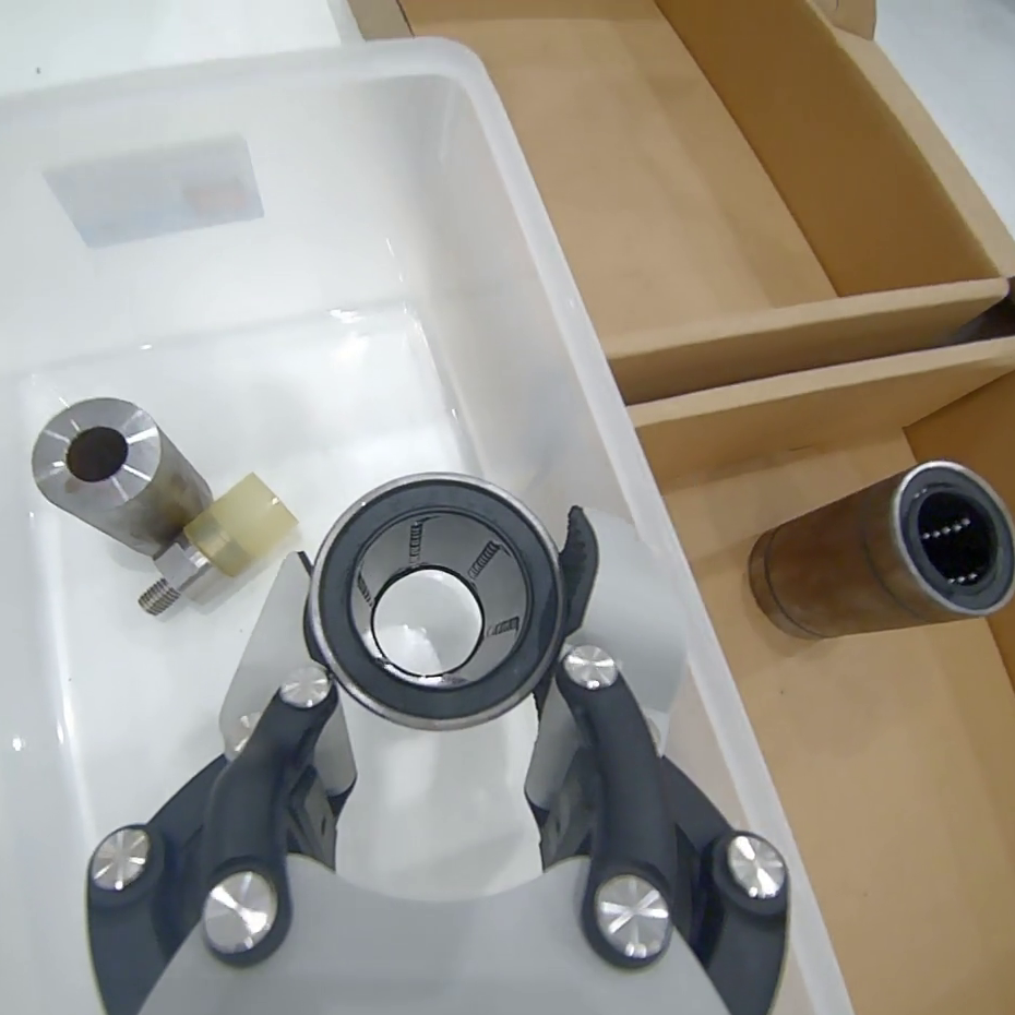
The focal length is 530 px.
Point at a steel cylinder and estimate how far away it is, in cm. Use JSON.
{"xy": [893, 565], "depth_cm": 15.5}
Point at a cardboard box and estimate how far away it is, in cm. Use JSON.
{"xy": [814, 310], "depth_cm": 18.2}
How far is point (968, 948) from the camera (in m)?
0.19
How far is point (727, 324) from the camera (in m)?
0.18
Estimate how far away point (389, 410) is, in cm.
22.3
